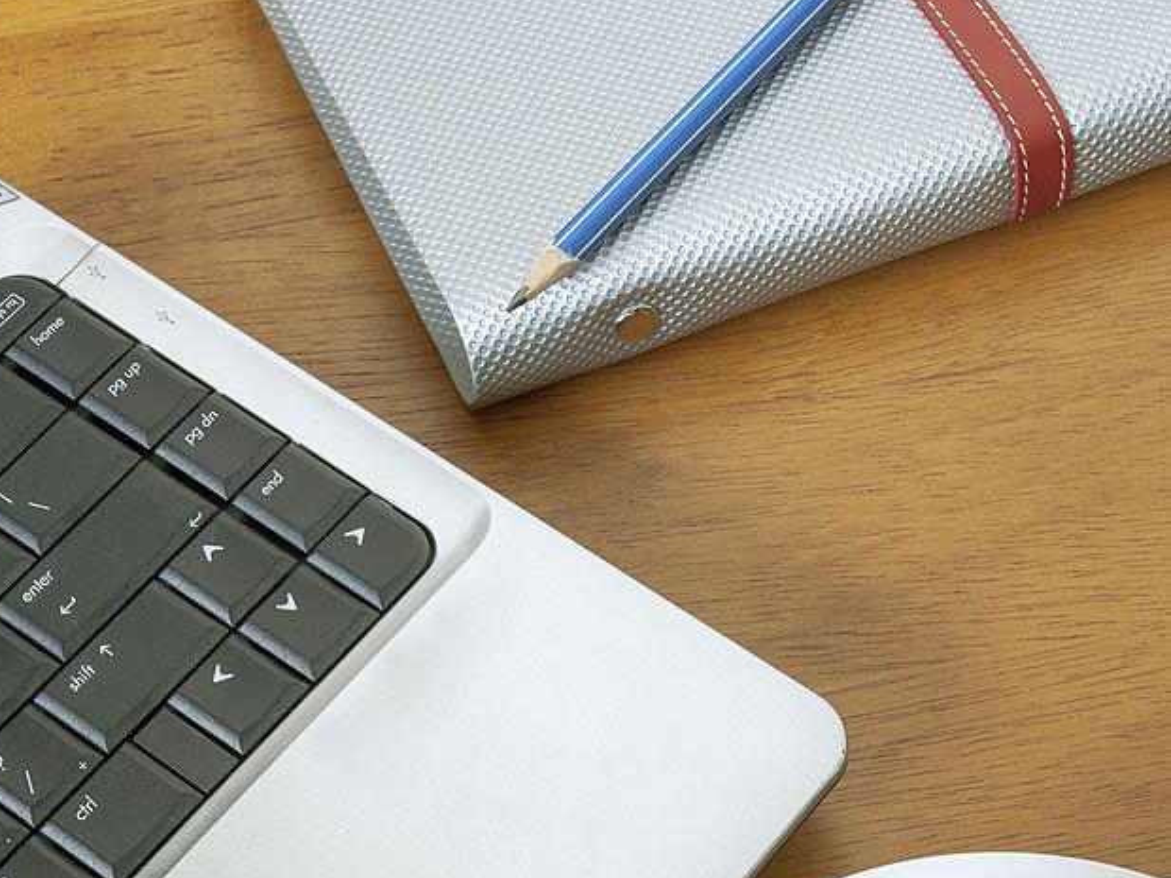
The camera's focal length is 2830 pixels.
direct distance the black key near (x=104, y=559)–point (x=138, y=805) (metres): 0.05
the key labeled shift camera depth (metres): 0.56
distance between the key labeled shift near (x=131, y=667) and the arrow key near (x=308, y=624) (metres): 0.04
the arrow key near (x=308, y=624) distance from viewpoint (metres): 0.56
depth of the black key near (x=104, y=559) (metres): 0.57
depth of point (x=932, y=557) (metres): 0.61
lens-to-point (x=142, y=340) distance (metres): 0.60
